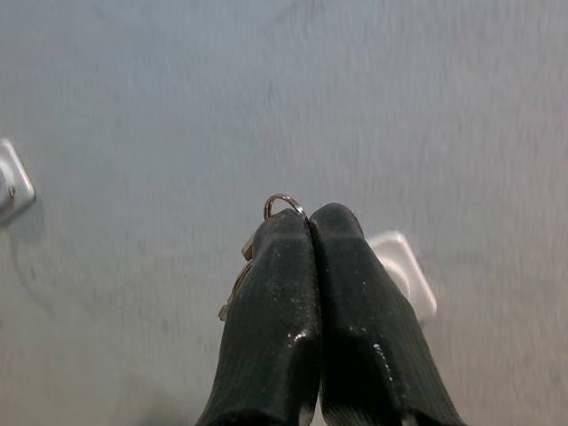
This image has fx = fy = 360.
I'd like the distance from the camera to the white hook plate near (407,271).
1: 22.8 centimetres 2: 10.5 centimetres 3: 15.5 centimetres
3
Farther one, the point at (427,79) or the point at (240,144)?
1: the point at (427,79) 2: the point at (240,144)
2
what is distance of the point at (104,298) to the camera
1: 14.0 centimetres 2: 34.8 centimetres 3: 22.1 centimetres
3
Which is the closer of the two, the point at (30,54) or the point at (473,216)?
1: the point at (30,54) 2: the point at (473,216)
2
i need the depth for the point at (204,54)
1: 17.7 centimetres 2: 37.4 centimetres
1
the depth at the point at (149,184)?
1: 35.7 centimetres 2: 19.9 centimetres
2
Length of the straight line joining the white hook plate near (407,271) and the point at (204,54)?
1: 29.7 centimetres 2: 14.1 centimetres
2
Next, the distance between the point at (427,79) and the point at (240,144).
1: 19.2 centimetres 2: 8.9 centimetres 3: 41.8 centimetres
2
